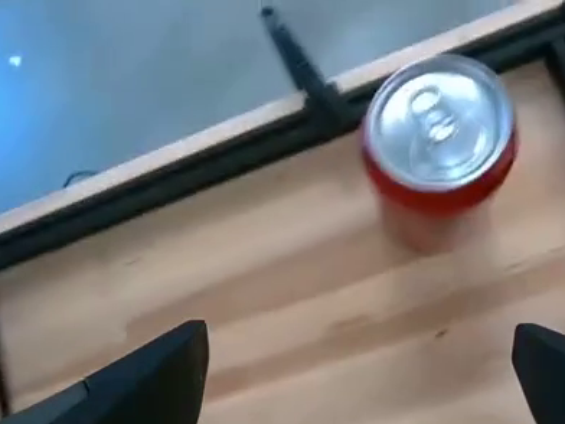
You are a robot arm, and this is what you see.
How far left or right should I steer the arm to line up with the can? 32 millimetres right
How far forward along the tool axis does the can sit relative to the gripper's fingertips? Approx. 91 millimetres
